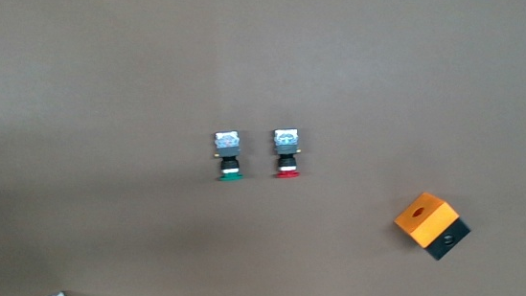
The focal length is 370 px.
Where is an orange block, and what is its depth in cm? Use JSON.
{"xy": [428, 216], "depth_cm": 56.1}
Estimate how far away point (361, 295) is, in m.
0.658
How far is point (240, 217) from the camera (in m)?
0.627
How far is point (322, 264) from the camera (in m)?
0.646
